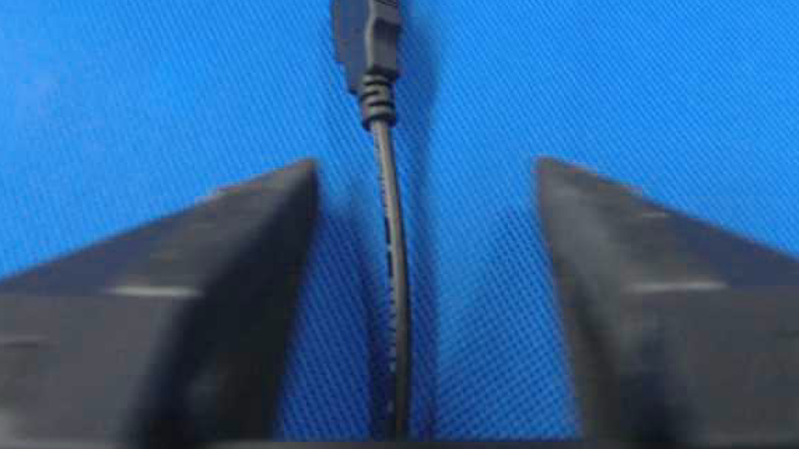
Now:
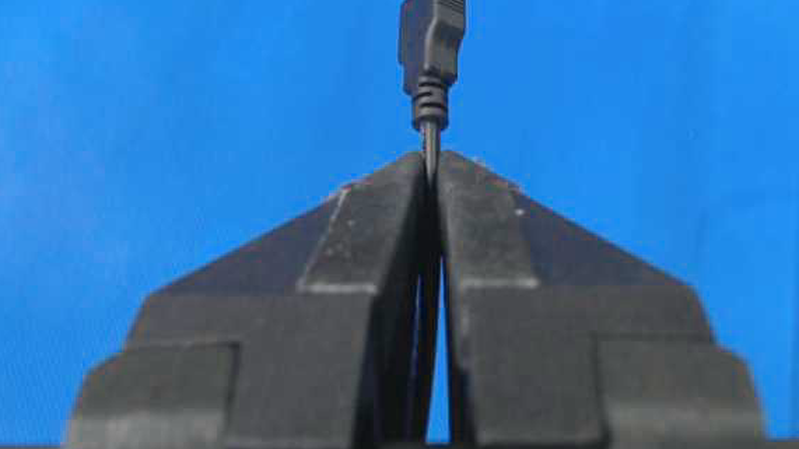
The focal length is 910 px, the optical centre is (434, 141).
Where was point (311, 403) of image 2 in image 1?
on the gripper
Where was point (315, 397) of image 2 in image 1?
on the gripper
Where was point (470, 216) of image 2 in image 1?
on the gripper
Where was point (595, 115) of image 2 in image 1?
out of view
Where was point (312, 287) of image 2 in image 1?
on the gripper
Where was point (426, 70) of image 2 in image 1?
moved
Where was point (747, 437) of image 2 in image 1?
on the gripper
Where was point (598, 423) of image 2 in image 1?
on the gripper
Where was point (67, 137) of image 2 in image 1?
out of view
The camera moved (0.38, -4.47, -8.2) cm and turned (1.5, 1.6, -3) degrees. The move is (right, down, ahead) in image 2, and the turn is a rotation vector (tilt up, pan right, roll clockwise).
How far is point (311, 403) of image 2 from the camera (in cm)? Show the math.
Same point in image 1: it moves with the camera, so can't triangulate
Depth ≈ 7.9 cm
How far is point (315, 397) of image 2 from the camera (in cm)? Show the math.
Same point in image 1: it moves with the camera, so can't triangulate
Depth ≈ 7.9 cm
